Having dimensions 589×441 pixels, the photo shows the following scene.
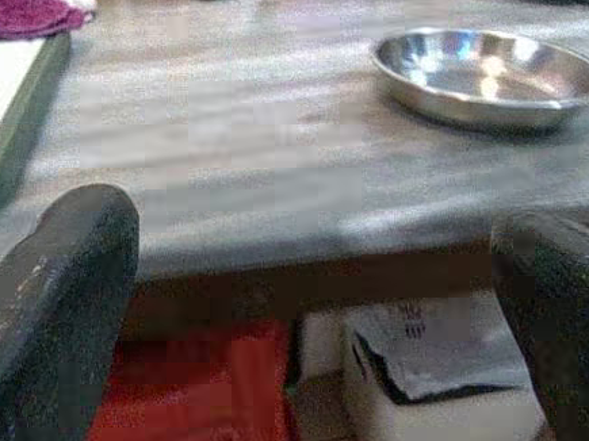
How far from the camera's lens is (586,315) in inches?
2.89

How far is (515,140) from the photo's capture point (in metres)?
0.334

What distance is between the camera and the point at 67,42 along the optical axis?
0.434m

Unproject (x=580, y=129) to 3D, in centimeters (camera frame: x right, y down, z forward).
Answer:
(18.1, -5.8, 35.0)

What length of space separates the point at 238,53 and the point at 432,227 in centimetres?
26.4

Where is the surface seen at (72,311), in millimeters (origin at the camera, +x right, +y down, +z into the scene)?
(-28, 12, 70)

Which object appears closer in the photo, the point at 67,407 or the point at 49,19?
the point at 67,407

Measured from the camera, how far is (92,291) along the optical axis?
7.7 cm

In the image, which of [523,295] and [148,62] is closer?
[523,295]

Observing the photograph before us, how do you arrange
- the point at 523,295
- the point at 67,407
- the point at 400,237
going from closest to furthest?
the point at 67,407 < the point at 523,295 < the point at 400,237

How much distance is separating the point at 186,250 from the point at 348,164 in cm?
10.8

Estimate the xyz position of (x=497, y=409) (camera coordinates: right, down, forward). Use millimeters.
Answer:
(295, 274, 826)

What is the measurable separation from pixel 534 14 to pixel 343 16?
0.706 feet

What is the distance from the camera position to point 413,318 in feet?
2.755

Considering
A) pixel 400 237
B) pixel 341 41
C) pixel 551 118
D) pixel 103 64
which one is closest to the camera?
pixel 400 237

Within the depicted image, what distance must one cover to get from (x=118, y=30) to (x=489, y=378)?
648 mm

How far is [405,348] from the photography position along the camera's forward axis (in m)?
0.799

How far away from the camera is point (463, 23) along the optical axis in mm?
556

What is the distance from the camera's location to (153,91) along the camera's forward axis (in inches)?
15.04

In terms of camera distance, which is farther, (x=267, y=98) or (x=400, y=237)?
(x=267, y=98)

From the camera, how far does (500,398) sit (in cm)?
80.6
